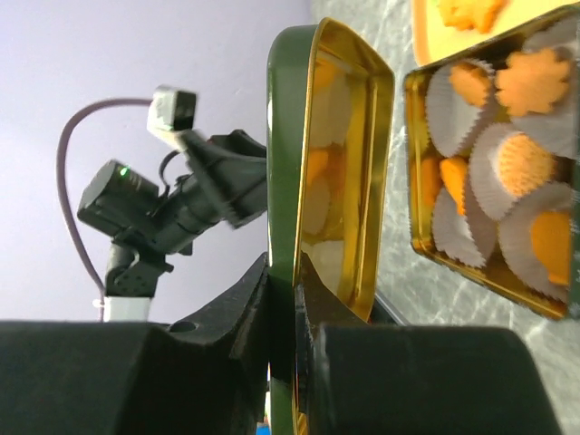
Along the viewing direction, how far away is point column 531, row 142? 23.6 centimetres.
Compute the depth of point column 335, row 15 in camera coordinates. 61.0 centimetres.
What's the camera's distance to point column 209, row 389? 5.0 centimetres.
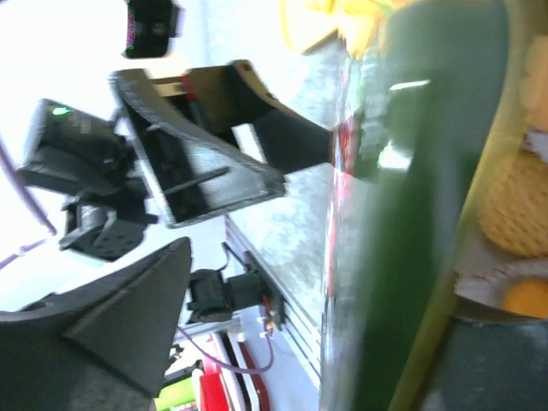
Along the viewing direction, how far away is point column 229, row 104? 27.0 centimetres.
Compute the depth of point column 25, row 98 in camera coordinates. 66.0 centimetres.
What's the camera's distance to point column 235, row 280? 61.5 centimetres.
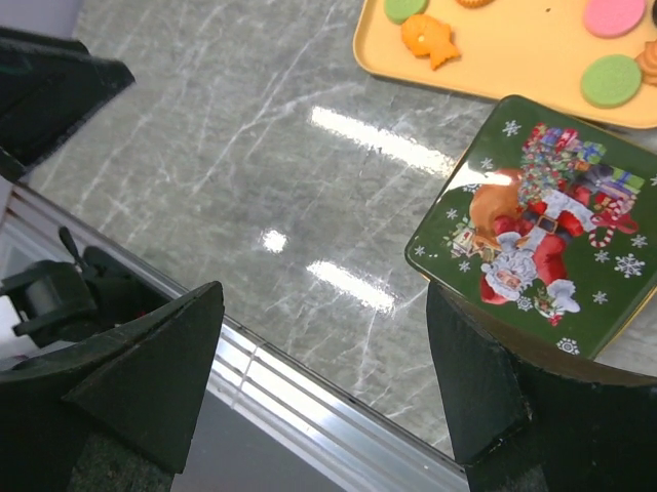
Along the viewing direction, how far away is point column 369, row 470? 43.8 centimetres.
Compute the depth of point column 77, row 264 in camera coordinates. 56.6 centimetres.
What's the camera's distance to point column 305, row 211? 46.3 centimetres.
